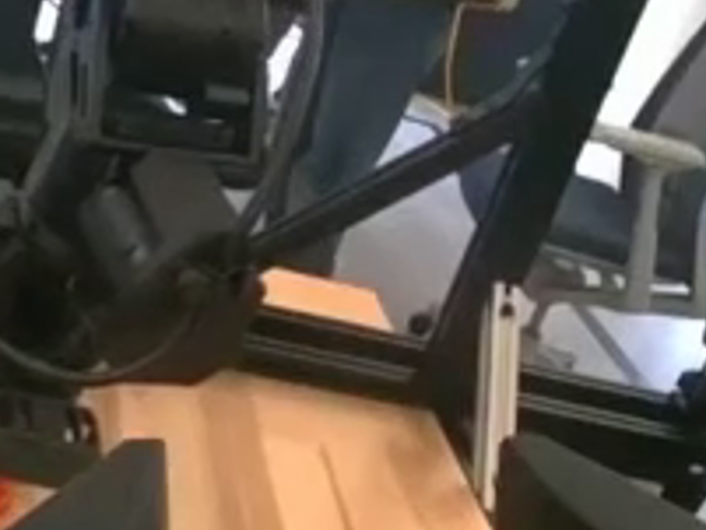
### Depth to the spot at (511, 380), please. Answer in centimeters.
It's roughly 77 cm from the lens.

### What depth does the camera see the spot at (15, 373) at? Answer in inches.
19 in, roughly.

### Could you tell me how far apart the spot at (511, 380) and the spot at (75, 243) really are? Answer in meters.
That's roughly 0.40 m.

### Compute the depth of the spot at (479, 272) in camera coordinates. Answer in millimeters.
Somewhere near 784 mm.

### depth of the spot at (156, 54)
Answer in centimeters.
About 43 cm.

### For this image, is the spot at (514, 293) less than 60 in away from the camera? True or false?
true

